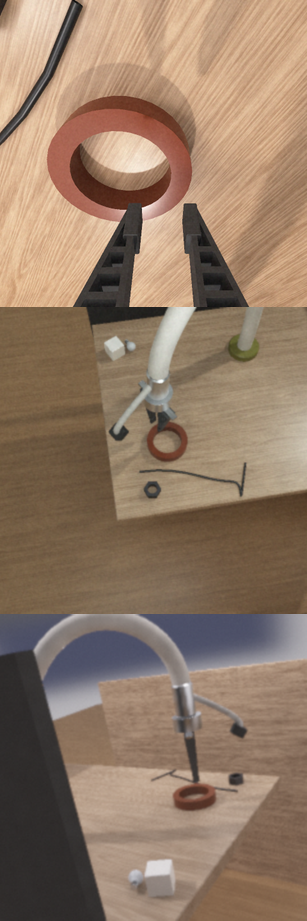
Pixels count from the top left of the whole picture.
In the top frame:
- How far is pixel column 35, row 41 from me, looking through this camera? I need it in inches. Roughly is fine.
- Depth: 6 in.
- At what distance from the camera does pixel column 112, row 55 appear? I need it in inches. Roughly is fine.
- It's roughly 6 in from the lens.
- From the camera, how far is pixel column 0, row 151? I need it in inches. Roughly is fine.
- The camera is 8 in from pixel column 0, row 151.
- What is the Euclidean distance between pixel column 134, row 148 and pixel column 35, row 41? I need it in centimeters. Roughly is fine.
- 10 cm
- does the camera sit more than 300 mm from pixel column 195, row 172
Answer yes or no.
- No.
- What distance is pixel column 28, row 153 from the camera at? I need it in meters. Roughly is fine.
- Maybe 0.20 m.
